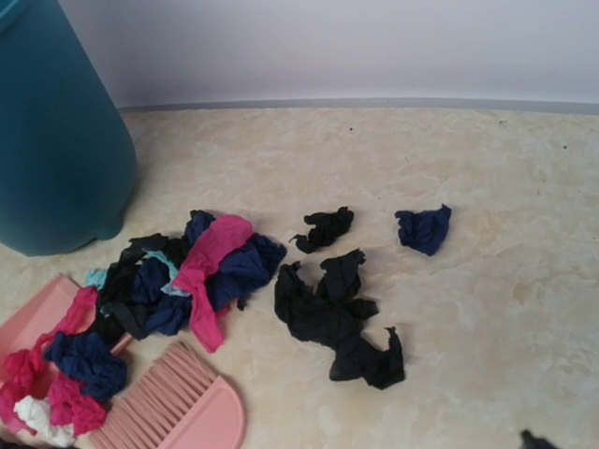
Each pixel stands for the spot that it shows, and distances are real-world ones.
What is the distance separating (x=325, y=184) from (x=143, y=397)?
10.87 inches

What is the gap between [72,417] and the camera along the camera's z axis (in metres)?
0.36

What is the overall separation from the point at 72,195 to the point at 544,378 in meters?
0.45

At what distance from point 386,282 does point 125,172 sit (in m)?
0.31

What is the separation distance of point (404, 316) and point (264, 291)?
0.425 feet

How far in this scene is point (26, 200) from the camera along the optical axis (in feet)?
1.39

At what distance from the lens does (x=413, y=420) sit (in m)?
0.33

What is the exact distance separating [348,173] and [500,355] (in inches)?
9.71

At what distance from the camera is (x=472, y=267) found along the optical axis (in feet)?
1.31

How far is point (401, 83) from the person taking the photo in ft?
1.85

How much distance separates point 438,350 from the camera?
1.180 ft

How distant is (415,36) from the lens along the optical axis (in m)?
0.51

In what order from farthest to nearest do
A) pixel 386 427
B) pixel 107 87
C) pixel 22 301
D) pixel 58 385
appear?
1. pixel 107 87
2. pixel 22 301
3. pixel 58 385
4. pixel 386 427

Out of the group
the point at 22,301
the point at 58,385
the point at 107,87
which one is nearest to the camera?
the point at 58,385

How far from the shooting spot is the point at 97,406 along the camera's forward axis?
37.6 centimetres

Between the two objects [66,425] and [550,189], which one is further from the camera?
[550,189]

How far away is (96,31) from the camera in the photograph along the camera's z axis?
2.061 ft

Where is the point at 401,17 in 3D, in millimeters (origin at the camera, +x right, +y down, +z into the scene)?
(118, -229, 494)

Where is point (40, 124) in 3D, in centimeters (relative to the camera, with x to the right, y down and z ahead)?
(-22.8, -9.0, 39.4)

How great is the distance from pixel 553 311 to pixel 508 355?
56mm

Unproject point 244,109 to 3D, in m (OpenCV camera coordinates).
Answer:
(-0.067, -0.154, 0.628)

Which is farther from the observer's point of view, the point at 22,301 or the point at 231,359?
the point at 22,301

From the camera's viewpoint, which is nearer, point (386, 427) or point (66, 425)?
point (386, 427)
